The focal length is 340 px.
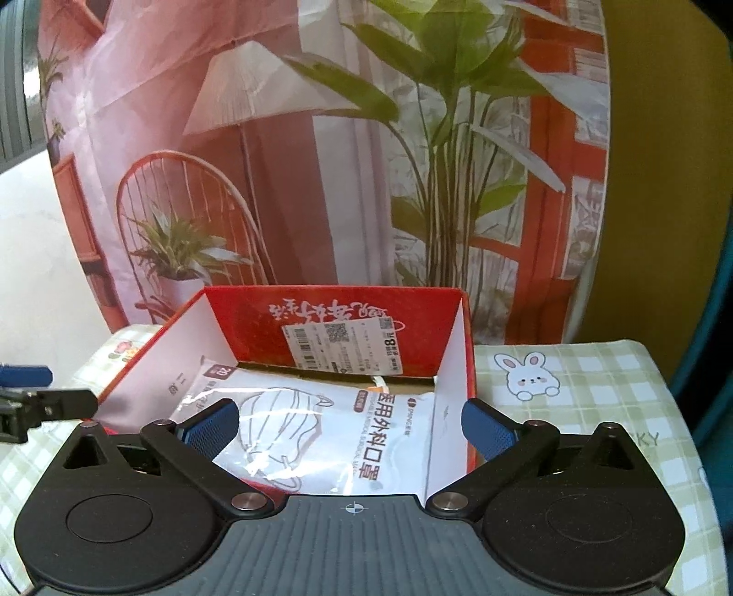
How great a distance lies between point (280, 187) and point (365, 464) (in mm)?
396

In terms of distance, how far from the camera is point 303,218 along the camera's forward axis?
0.501 metres

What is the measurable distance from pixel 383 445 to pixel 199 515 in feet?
0.833

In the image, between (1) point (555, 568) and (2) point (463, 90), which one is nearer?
(1) point (555, 568)

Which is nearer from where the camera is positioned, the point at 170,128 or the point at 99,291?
the point at 170,128

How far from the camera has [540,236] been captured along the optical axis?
40.6 cm

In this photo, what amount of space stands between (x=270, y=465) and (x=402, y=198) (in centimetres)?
37.8

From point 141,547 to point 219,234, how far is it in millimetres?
572

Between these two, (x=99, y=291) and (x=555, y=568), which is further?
(x=99, y=291)

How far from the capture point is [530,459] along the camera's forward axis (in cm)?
6.8

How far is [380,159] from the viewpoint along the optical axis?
0.427m

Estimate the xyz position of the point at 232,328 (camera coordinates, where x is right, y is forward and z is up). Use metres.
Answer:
(-0.149, 0.419, -0.010)

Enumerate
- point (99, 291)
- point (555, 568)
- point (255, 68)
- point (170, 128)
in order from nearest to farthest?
point (555, 568) → point (255, 68) → point (170, 128) → point (99, 291)

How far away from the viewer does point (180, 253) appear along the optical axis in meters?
0.593

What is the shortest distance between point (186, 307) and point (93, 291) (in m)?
0.765

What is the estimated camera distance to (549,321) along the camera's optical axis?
0.475 metres

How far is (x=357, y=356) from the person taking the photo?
392 mm

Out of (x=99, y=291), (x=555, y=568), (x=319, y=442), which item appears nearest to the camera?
(x=555, y=568)

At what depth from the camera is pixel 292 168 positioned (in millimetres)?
454

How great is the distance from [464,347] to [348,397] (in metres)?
0.126

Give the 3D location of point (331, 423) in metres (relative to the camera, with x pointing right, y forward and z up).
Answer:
(-0.017, 0.301, -0.093)

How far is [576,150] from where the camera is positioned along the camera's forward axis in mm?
318

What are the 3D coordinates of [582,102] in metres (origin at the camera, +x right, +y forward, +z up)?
(0.283, 0.279, 0.265)
